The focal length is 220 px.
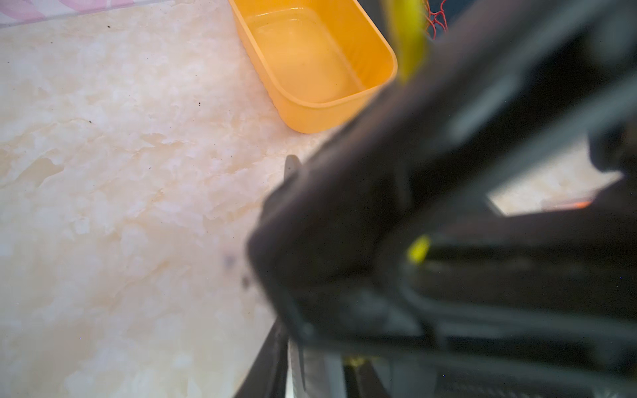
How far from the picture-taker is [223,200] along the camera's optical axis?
0.849 feet

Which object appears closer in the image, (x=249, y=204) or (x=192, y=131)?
(x=249, y=204)

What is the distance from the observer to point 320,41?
359 mm

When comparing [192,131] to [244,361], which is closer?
[244,361]

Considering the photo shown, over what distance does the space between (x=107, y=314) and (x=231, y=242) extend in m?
0.12

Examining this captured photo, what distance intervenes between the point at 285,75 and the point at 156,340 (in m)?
0.33

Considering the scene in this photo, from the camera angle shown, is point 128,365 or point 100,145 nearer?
point 128,365

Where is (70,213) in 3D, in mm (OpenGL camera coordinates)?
(-250, -14, -233)

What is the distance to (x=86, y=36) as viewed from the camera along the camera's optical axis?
307 millimetres

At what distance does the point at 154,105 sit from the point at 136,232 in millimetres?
155

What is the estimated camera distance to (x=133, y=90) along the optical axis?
29.0cm

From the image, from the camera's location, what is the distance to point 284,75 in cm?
32.7

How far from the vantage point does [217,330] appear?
0.22 m

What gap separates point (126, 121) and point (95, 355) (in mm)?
234

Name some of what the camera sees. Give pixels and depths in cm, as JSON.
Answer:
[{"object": "orange tub", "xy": [310, 61], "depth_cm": 34.2}]

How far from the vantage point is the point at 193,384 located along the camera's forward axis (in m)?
0.20

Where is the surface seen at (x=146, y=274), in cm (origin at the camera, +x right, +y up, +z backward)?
(-16.4, -7.1, -22.4)

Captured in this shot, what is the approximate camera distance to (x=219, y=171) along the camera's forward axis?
0.27 meters
